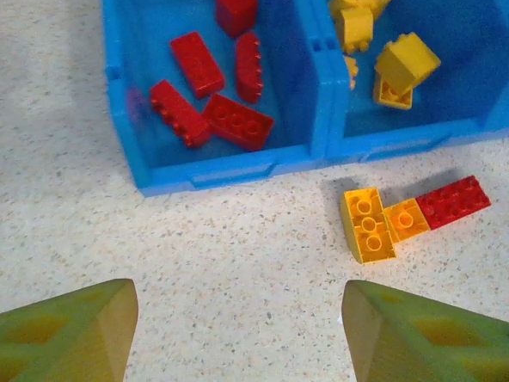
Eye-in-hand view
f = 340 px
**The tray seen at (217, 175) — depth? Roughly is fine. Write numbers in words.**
Eleven inches.

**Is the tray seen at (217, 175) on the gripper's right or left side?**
Left.

